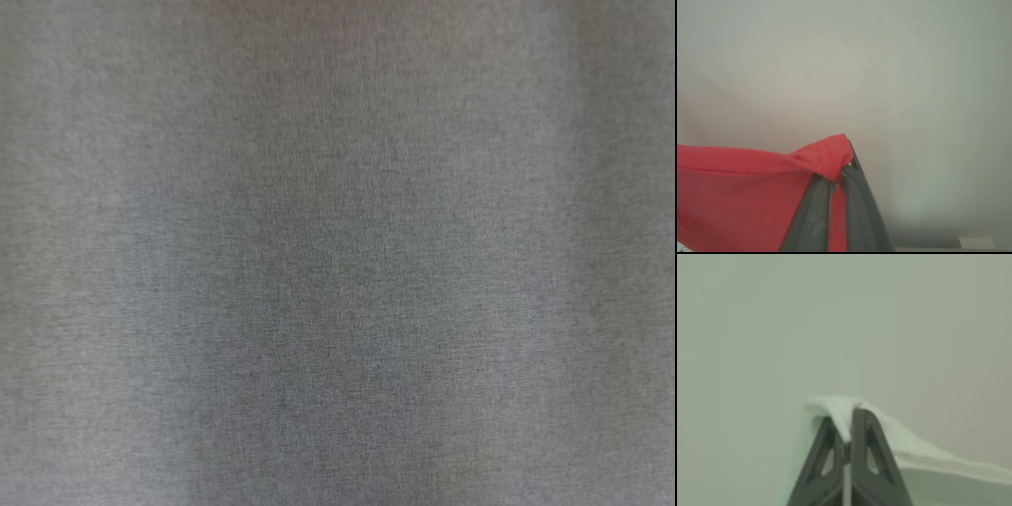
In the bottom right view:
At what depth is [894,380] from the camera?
0.331 metres

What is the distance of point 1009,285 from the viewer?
345 mm

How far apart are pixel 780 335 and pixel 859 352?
2.47 inches

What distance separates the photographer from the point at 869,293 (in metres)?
0.320

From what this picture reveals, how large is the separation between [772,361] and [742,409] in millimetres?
44

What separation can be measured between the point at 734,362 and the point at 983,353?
209 mm

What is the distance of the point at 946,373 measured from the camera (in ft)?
1.123

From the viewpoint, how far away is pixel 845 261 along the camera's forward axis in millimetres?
317

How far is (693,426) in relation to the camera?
0.300 metres

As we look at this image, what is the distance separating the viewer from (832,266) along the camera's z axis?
316 mm

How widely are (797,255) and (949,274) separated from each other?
12.4 cm

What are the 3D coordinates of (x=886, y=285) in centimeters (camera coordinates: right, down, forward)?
(3.4, -7.4, 32.3)

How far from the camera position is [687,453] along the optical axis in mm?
296

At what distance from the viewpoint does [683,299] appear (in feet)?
0.981

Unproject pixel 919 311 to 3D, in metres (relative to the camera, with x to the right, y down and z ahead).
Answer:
(0.061, -0.055, 0.330)

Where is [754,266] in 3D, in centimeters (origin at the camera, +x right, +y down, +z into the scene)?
(-6.7, -8.5, 30.7)
